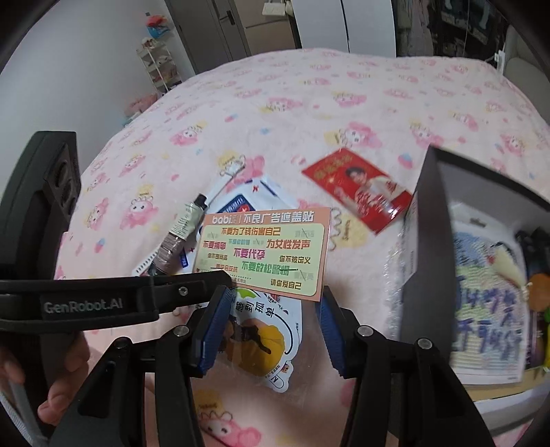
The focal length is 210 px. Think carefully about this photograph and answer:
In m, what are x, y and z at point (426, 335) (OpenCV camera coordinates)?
(0.094, 0.061, 0.093)

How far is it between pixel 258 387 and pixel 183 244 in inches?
7.44

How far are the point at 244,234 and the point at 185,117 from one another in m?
0.55

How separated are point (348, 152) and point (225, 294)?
276 mm

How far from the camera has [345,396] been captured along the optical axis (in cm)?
13.7

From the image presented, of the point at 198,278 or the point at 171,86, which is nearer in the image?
the point at 198,278

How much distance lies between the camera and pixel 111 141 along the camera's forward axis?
2.193 ft

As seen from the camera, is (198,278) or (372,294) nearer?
(198,278)

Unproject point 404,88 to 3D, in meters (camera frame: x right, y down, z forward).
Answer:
(0.377, -0.417, 0.407)

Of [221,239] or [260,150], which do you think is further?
[260,150]

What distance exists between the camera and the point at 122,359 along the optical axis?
0.05 m

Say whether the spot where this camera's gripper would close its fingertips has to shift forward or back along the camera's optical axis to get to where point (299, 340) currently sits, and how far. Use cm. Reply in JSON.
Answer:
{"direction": "back", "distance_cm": 2.2}

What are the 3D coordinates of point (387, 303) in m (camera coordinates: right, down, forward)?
(0.110, 0.065, 0.173)

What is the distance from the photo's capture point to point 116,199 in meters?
0.36

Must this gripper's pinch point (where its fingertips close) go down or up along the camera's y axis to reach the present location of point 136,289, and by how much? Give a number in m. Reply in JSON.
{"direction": "up", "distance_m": 0.017}

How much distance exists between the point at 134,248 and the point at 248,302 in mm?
245

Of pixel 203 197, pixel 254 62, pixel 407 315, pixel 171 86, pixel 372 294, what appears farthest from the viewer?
pixel 171 86

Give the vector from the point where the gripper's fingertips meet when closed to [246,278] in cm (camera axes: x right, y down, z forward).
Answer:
(-1.7, -0.9, 0.5)

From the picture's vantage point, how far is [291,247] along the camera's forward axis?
0.403 ft

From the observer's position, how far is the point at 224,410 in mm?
153

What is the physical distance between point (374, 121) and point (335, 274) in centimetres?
31.0

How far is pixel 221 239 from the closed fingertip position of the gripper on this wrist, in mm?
56

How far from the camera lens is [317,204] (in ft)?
0.82

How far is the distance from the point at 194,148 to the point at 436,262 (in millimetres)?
436

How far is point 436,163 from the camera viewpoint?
13.3 cm

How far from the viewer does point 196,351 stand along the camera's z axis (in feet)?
0.22

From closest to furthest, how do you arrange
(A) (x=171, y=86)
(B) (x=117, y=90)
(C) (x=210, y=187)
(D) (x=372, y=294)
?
1. (D) (x=372, y=294)
2. (C) (x=210, y=187)
3. (B) (x=117, y=90)
4. (A) (x=171, y=86)
